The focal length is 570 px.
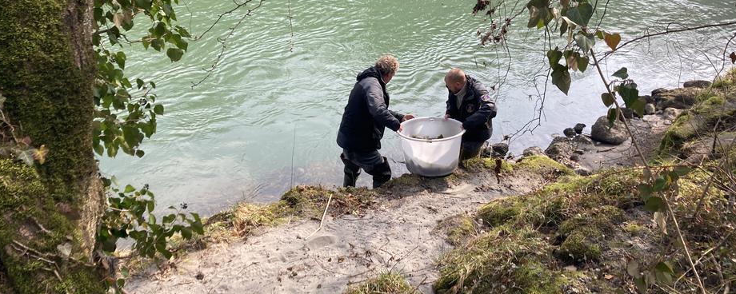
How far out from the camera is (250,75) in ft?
39.2

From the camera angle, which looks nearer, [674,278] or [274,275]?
[674,278]

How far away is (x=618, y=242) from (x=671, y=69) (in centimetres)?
1008

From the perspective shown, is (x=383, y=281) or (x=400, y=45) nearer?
(x=383, y=281)

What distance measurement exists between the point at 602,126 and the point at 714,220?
20.0 feet

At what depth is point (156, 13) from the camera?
12.2 feet

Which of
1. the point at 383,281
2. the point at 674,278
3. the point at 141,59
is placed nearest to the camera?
the point at 674,278

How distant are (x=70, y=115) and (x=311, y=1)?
14.8m

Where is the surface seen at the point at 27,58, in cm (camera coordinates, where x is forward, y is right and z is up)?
(180, -107, 28)

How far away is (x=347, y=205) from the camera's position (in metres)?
5.89

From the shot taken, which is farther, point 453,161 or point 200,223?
point 453,161

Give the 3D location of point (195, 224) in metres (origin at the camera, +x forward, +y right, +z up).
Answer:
(3.01, -0.91, -0.41)

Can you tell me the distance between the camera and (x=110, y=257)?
96.5 inches

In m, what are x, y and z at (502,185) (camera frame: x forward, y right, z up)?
(6.62, 1.57, -0.45)

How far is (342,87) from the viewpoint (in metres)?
11.6

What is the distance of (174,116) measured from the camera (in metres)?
10.6

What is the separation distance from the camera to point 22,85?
1.81 m

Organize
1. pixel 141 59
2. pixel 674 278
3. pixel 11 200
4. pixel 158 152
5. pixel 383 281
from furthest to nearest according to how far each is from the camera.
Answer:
pixel 141 59 → pixel 158 152 → pixel 383 281 → pixel 674 278 → pixel 11 200

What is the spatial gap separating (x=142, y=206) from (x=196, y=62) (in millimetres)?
10041

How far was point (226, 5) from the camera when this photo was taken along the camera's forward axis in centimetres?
1500

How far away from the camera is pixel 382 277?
4.07 m

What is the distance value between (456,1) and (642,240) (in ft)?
43.8

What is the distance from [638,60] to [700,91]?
3991mm
